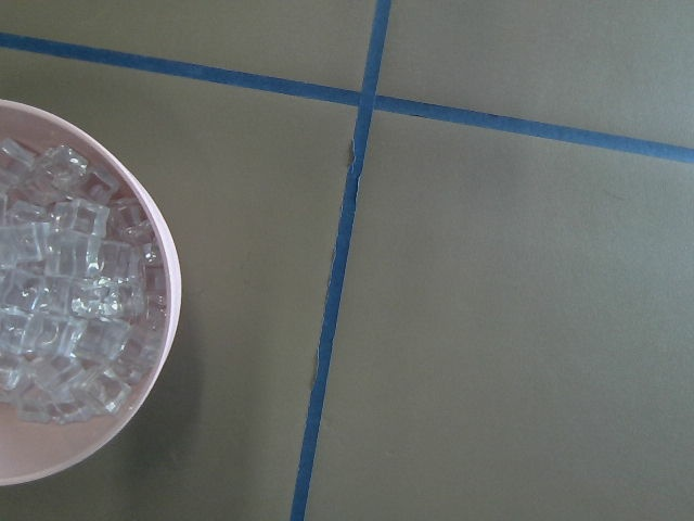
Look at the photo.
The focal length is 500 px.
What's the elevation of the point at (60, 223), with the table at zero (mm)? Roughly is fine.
54
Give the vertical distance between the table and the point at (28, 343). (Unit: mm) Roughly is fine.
62
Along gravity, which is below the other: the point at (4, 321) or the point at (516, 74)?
point at (516, 74)
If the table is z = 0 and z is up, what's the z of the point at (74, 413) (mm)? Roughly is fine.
56
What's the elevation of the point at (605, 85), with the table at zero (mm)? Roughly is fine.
0
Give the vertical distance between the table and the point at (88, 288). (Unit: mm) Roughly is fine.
60
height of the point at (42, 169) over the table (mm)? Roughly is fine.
48
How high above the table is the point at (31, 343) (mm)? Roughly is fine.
63
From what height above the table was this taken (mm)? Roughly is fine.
352
